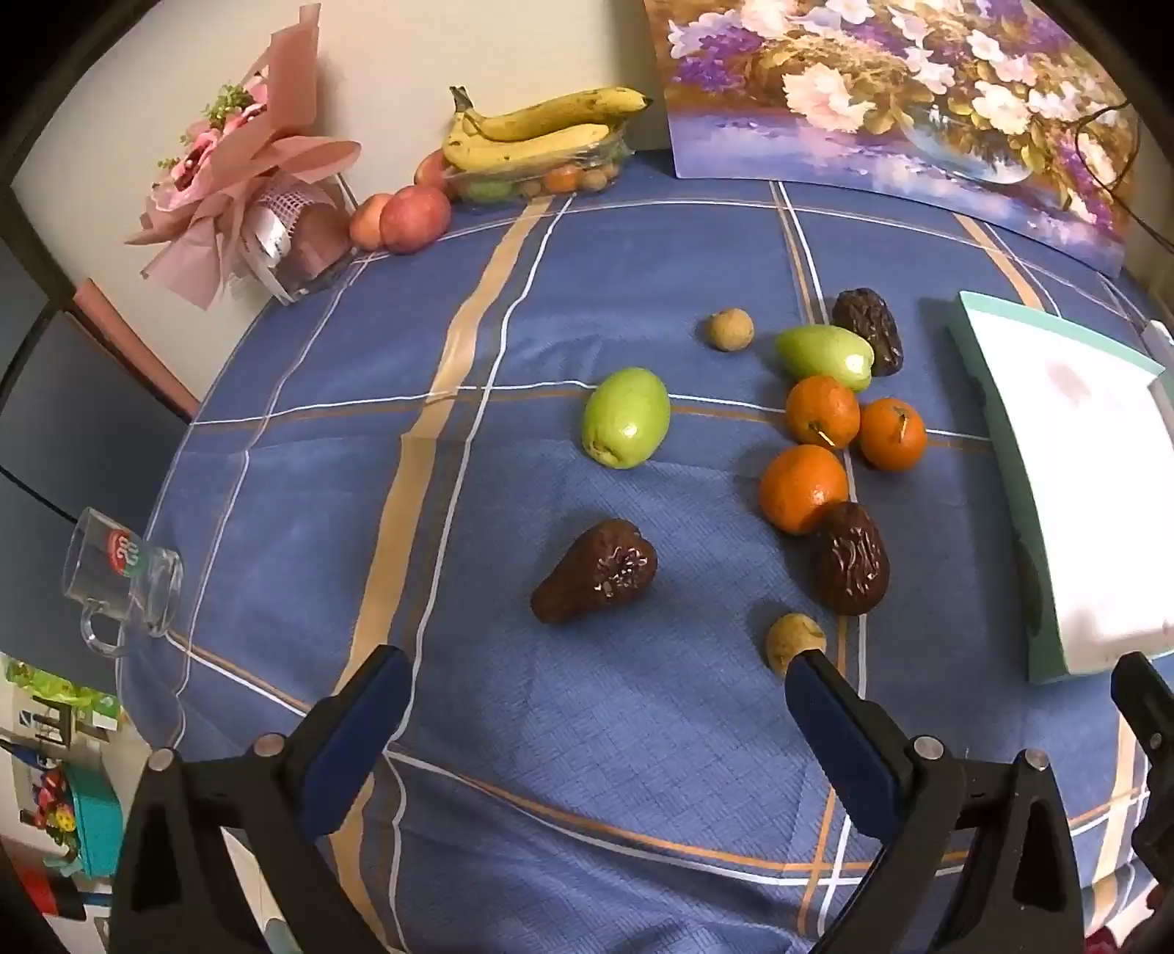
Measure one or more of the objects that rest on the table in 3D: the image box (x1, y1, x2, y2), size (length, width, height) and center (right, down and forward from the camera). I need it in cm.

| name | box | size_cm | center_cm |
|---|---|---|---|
| dark brown date | [812, 502, 890, 616] | [3.8, 2.9, 3.3] | [10.0, 3.4, 15.3] |
| dark brown date | [531, 518, 657, 625] | [5.2, 2.9, 2.6] | [0.3, 4.3, 17.7] |

